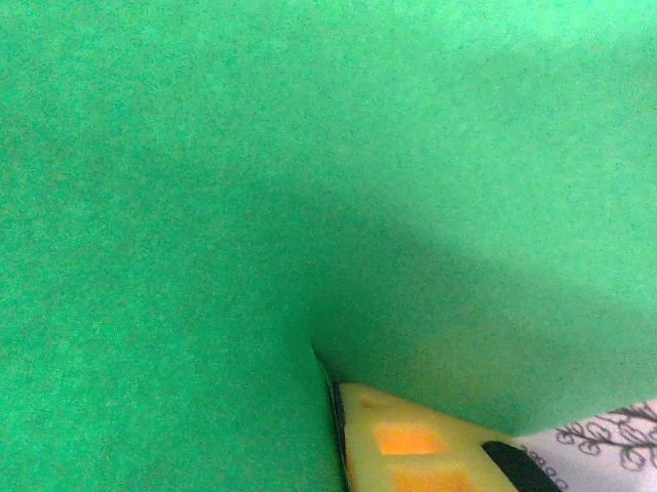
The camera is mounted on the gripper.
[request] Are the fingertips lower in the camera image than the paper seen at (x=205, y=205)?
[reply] Yes.
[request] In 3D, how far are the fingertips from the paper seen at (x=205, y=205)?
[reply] Distance is 2.4 inches.
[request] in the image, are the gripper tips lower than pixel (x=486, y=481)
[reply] No.
